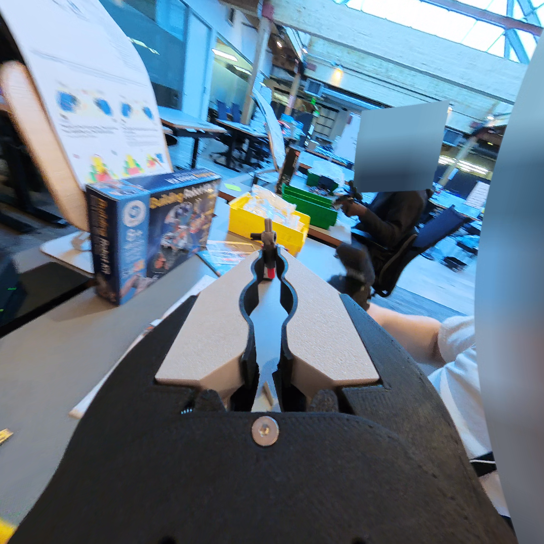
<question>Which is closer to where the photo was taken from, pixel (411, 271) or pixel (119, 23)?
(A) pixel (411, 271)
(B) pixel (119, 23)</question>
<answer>A</answer>
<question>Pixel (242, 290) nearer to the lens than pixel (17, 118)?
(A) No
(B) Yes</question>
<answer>B</answer>
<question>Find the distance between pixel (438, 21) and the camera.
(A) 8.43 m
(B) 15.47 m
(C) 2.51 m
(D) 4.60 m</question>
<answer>D</answer>
